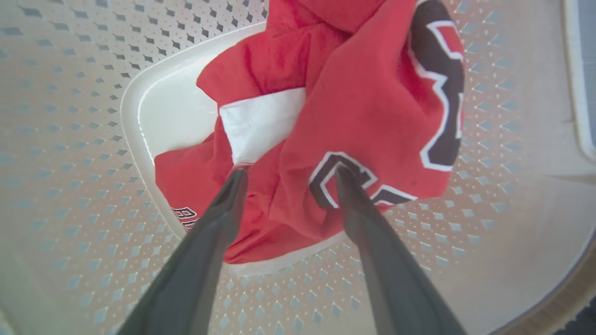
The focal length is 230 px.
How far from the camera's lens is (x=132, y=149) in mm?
191

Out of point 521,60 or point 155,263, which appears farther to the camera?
point 155,263

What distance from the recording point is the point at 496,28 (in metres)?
0.132

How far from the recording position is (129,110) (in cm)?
19.1

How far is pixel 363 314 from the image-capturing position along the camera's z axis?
5.59 inches

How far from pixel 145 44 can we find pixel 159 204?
130 millimetres

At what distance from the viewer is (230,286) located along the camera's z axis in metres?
0.191

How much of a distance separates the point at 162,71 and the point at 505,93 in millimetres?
262

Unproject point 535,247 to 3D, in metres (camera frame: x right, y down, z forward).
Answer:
(0.139, 0.049, 0.127)

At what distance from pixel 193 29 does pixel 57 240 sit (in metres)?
0.165

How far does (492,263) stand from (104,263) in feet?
0.803

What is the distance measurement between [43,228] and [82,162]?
4.6 cm

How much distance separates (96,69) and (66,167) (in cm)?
6.8

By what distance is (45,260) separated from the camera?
0.383 feet

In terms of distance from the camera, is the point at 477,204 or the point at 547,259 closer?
the point at 547,259

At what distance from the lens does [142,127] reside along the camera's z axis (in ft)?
0.660

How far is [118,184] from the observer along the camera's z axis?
0.563 feet

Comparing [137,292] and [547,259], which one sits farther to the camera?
[137,292]

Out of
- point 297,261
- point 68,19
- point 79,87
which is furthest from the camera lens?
point 297,261

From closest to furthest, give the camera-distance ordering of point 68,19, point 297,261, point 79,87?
point 68,19 → point 79,87 → point 297,261

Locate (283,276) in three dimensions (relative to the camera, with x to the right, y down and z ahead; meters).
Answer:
(-0.010, 0.095, 0.192)

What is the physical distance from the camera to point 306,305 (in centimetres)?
16.1

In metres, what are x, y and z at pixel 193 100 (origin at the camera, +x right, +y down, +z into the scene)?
(-0.097, -0.059, 0.218)
